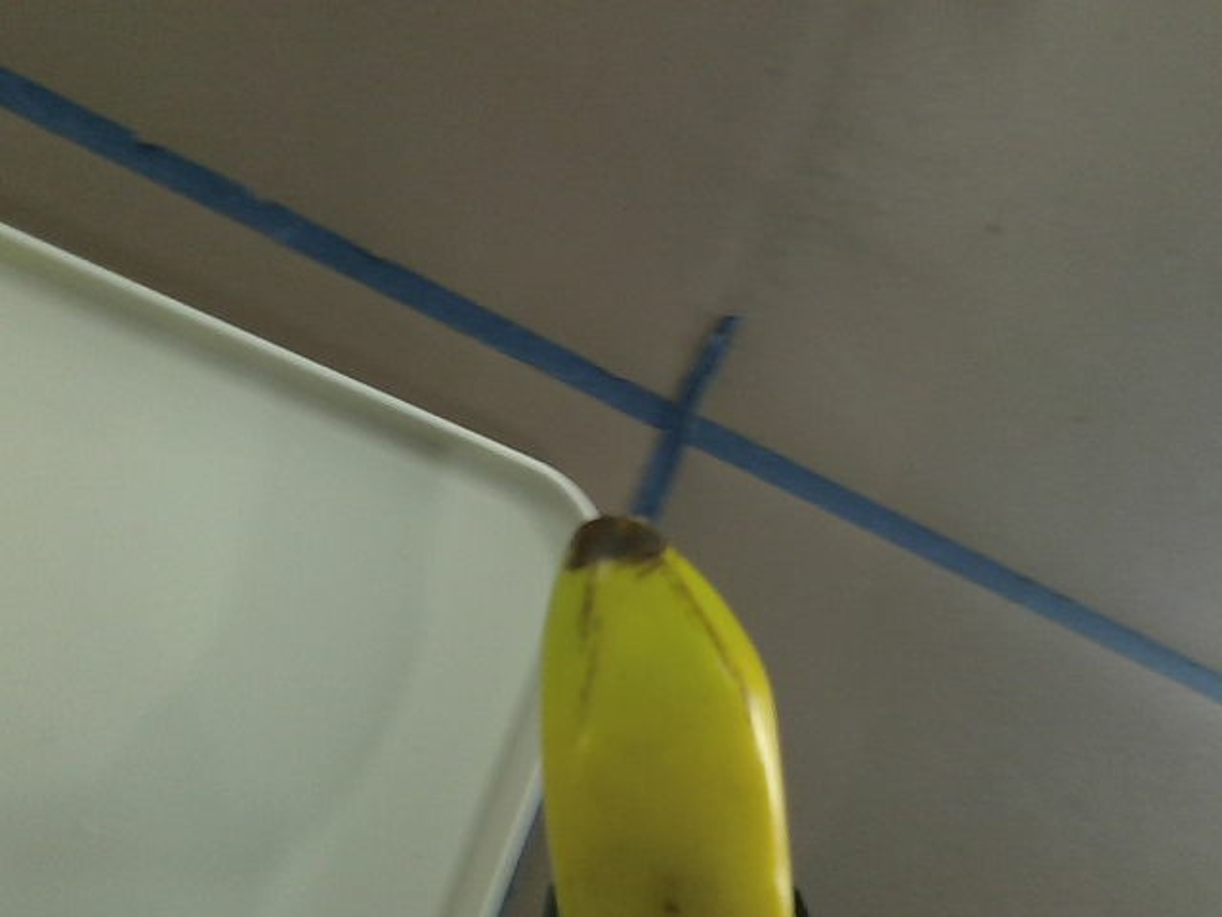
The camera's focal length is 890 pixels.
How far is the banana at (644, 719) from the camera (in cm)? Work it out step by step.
True size ≈ 3.3 cm
Endpoints: (543, 723), (774, 714)
Apparent size = √((774 - 543)² + (723 - 714)²) = 231 px
Depth = focal length × true size / apparent size = 890 × 3.3 / 231 = 12.7 cm
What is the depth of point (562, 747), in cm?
12.5
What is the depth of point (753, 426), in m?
0.285
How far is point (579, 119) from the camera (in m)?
0.269
